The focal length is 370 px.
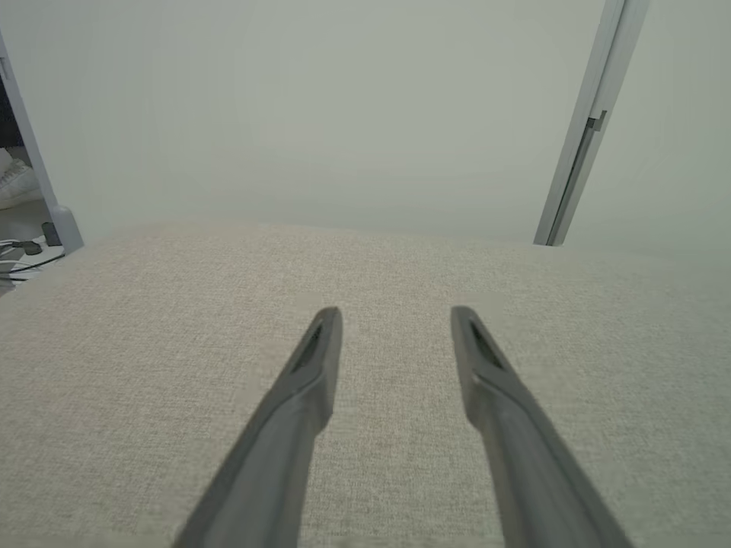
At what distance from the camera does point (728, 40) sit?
0.533 m

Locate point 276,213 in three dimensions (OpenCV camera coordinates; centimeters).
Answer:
(-17.4, -12.0, 77.1)

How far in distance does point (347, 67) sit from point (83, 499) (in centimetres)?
64.5

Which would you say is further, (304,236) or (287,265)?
(304,236)

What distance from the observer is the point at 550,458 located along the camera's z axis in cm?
6.3

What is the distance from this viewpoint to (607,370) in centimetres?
23.7

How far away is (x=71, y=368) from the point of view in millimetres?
244

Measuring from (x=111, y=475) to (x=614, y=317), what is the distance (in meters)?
0.356

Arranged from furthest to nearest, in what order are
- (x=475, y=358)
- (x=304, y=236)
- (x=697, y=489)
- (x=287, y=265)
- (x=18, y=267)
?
(x=18, y=267), (x=304, y=236), (x=287, y=265), (x=697, y=489), (x=475, y=358)

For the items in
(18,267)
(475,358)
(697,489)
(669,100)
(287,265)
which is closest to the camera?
(475,358)

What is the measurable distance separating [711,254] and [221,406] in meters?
0.948

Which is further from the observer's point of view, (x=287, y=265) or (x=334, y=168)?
(x=334, y=168)

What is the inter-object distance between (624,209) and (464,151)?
1.138 feet

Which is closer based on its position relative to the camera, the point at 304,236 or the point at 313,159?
the point at 304,236

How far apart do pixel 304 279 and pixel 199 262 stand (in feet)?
0.359

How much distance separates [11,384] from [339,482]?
0.692 ft

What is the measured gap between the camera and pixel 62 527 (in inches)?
6.41

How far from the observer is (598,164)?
2.168ft

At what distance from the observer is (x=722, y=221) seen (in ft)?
2.185

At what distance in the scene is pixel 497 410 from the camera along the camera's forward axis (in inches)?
2.99

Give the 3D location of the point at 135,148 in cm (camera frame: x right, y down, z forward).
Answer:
(-42.3, -23.2, 73.4)

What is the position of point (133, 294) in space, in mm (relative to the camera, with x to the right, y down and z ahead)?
(-187, 17, 319)

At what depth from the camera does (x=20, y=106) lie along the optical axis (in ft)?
2.329
